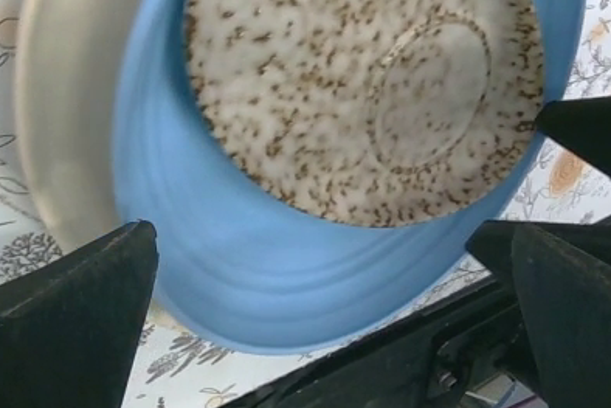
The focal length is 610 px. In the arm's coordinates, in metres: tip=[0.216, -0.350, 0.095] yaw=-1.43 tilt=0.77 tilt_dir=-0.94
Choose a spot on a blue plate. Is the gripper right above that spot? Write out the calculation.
Blue plate: at (259, 276)
Spot straight below the gripper: (210, 150)
Offset right in the picture: about 0.012 m
Offset up in the picture: about -0.055 m
Picture right, in the arm's axes = (cos(yaw), sin(yaw)) = (cos(-1.43), sin(-1.43)) = (0.140, -0.990)
Picture up, in the arm's axes = (-sin(yaw), cos(yaw)) = (0.990, 0.140)
Move = offset right * picture right + offset up * picture up = 0.012 * (0.140, -0.990) + (-0.055) * (0.990, 0.140) = (-0.053, -0.020) m
New position = tip + move = (0.216, -0.350) + (-0.053, -0.020) = (0.163, -0.370) m
Length of the move = sqrt((-0.053)^2 + (-0.020)^2) = 0.057 m
Lined up (within 0.02 m)? 0.057 >= 0.02, so no
